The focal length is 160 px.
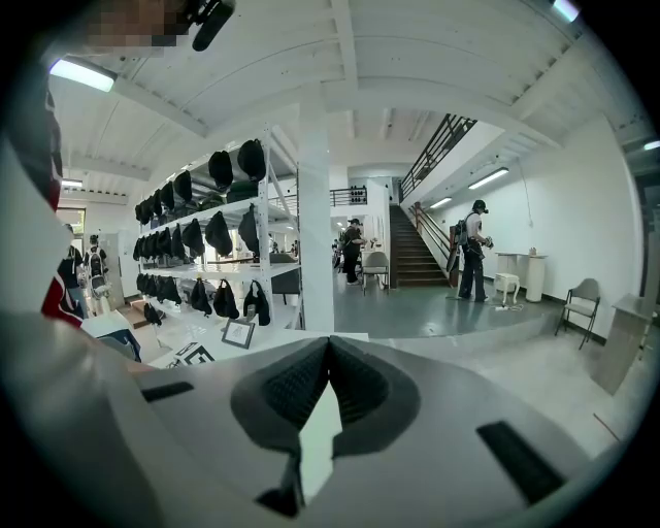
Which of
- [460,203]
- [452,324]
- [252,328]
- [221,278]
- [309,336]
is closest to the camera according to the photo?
[252,328]

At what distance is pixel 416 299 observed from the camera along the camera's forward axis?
2294mm

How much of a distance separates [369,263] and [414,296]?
3.183ft

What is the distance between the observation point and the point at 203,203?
1.14 m

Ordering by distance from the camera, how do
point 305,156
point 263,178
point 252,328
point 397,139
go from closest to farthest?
point 252,328
point 263,178
point 305,156
point 397,139

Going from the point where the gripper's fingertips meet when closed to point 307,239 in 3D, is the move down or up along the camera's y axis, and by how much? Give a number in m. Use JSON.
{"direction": "up", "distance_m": 0.224}

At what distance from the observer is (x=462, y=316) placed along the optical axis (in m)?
1.59

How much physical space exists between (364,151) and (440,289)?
539.9cm

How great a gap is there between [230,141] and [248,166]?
146.7 centimetres

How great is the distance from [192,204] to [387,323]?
7.950 ft

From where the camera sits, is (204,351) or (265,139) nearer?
(204,351)

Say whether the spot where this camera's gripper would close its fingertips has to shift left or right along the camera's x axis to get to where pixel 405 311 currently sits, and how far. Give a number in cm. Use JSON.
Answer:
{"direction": "right", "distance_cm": 103.3}

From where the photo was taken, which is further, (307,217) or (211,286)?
(211,286)

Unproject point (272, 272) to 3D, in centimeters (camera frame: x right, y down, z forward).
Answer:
(-33.3, 6.5, 86.9)

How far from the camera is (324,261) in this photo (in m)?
1.23

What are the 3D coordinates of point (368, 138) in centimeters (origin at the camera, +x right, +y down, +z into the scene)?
(144.5, -462.5, 488.8)

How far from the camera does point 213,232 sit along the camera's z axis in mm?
752

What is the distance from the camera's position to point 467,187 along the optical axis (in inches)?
113.80

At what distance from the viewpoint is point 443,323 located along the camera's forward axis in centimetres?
152.7

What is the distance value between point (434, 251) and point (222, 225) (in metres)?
4.13

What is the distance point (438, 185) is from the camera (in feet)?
9.93

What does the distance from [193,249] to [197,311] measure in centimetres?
56.6

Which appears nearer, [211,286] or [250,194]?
[250,194]

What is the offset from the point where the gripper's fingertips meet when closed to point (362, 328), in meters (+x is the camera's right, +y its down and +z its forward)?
(0.377, 0.717, 1.581)

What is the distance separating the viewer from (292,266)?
116.5cm

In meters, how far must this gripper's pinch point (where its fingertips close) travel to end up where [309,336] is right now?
0.62

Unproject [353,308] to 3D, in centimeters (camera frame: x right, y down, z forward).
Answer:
(33.9, 70.1, 223.3)
